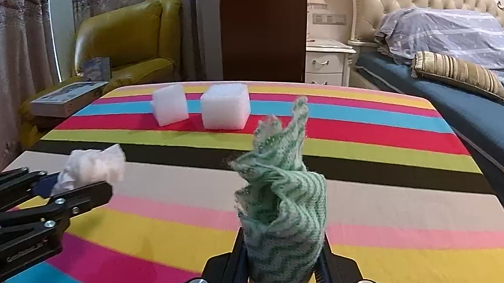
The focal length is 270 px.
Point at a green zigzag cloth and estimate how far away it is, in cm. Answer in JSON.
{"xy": [282, 204], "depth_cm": 8.8}
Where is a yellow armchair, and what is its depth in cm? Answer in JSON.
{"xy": [140, 36], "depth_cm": 134.8}
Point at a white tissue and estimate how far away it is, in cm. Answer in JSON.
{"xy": [87, 165], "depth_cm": 15.8}
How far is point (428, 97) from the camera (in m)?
1.07
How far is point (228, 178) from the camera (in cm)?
28.5
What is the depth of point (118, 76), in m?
1.01
